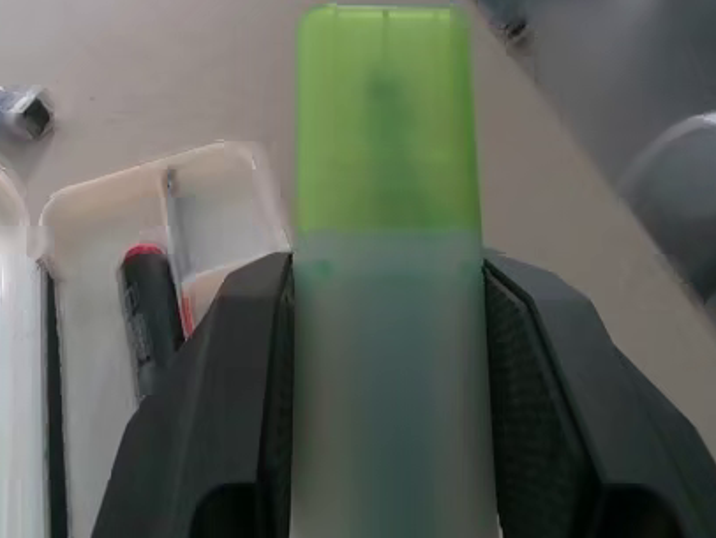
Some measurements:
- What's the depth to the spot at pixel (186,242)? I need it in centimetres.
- About 25.4 cm
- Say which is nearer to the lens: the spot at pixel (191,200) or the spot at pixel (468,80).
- The spot at pixel (468,80)
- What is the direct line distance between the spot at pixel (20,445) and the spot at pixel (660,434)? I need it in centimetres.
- About 20.4 cm
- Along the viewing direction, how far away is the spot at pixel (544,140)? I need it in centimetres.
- About 26.9 cm
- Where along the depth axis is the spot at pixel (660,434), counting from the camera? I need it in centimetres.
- About 6.5 cm
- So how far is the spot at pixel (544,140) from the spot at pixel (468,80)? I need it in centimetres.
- About 18.0 cm
